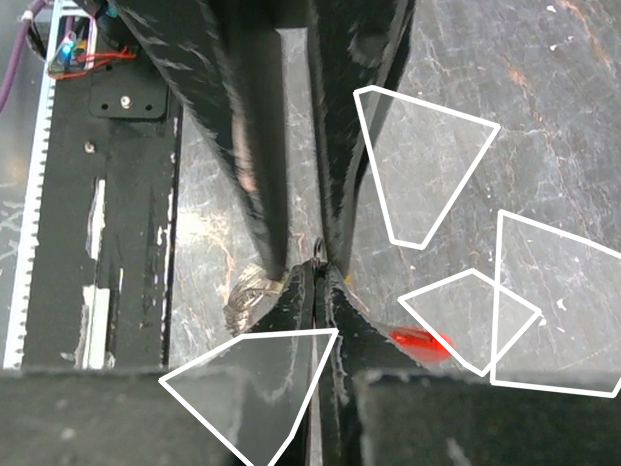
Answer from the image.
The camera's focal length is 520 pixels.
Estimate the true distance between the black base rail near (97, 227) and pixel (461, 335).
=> 0.333 m
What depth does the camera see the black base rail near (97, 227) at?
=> 0.458 m
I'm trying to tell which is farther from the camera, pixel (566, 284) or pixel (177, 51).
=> pixel (566, 284)
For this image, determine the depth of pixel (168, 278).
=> 0.456 m
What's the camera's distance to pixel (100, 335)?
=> 0.441 m
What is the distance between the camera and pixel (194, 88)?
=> 0.114 m
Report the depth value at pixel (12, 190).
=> 0.461 m
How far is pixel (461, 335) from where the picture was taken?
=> 0.461 m
